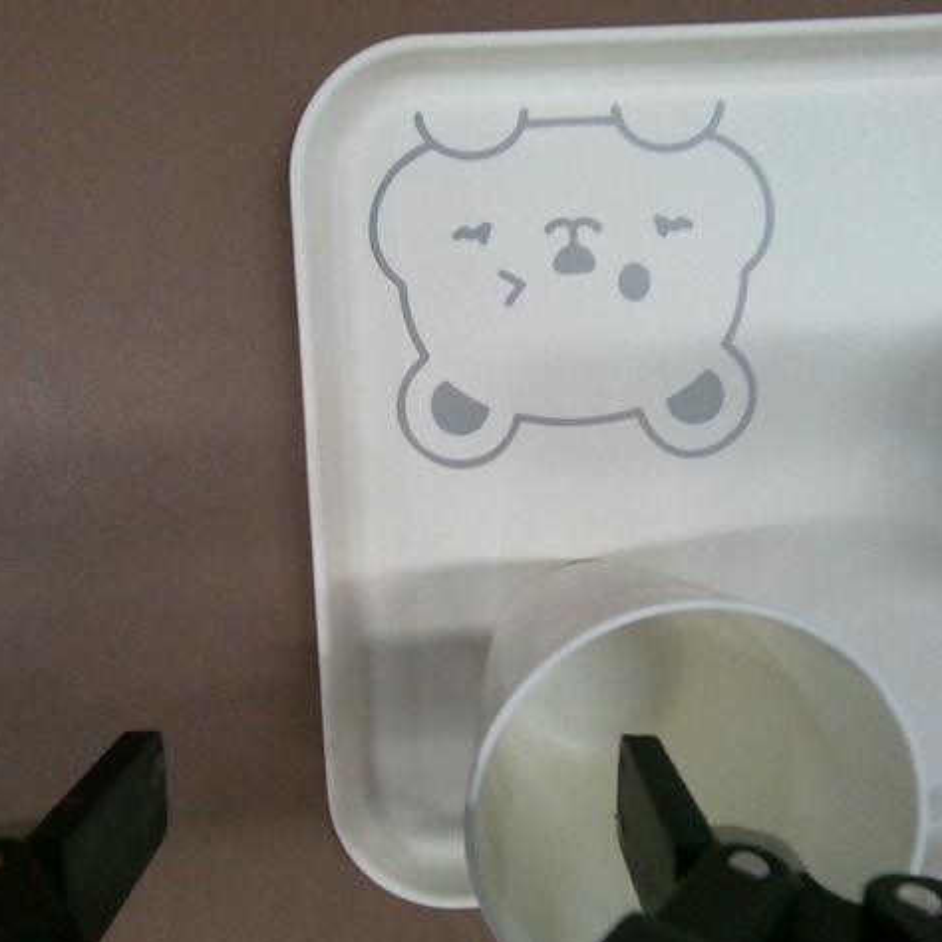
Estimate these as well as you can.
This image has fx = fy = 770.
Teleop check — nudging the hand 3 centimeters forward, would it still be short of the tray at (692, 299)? Yes
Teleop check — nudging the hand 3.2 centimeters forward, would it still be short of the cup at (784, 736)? No
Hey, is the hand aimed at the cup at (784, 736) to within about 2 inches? No
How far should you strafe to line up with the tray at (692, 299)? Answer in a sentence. Laterally, the tray at (692, 299) lies away from the gripper tips by 7.6 centimeters right.
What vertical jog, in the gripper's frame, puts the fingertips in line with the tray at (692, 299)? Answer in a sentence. The up/down offset of the tray at (692, 299) from the tool axis, in the end effector's frame, is 10.7 centimeters up.
